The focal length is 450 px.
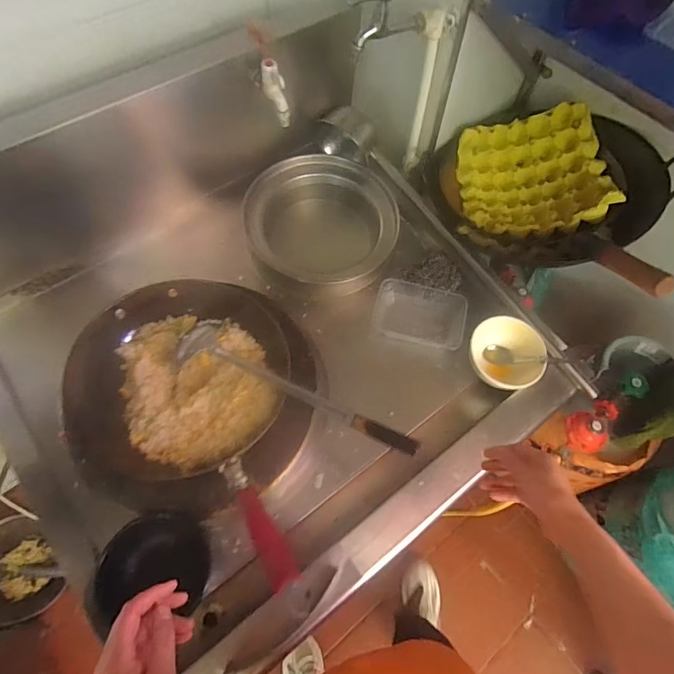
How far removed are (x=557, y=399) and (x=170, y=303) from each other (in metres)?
0.69

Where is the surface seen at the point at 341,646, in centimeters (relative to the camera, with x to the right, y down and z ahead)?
(1.4, 84.4, 123.2)

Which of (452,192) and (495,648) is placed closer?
(452,192)

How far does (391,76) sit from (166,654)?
1180mm

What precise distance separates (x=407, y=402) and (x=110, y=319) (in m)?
0.54

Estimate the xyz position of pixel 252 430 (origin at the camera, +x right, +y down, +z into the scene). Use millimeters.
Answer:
(-127, 142, 684)

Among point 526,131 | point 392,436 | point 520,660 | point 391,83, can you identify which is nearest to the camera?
point 392,436

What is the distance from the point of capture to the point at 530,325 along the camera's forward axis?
0.82m

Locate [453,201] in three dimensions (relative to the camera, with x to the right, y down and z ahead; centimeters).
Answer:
(25.5, -29.5, 98.4)

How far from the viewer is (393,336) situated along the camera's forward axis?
2.877 feet

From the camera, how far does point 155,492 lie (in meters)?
0.66

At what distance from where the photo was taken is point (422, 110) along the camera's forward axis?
89.8cm

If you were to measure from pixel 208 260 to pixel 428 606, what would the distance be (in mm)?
1045

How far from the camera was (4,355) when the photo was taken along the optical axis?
826mm

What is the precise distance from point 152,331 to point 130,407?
13.3 centimetres

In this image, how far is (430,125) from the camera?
918 millimetres

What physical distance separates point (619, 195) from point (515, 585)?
1.09 m

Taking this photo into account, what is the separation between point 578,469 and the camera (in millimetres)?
1019

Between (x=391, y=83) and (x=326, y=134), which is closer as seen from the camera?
(x=326, y=134)

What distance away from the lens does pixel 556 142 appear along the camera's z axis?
0.93 metres

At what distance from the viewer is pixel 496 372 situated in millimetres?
855

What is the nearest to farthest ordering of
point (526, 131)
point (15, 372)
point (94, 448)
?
point (94, 448), point (15, 372), point (526, 131)
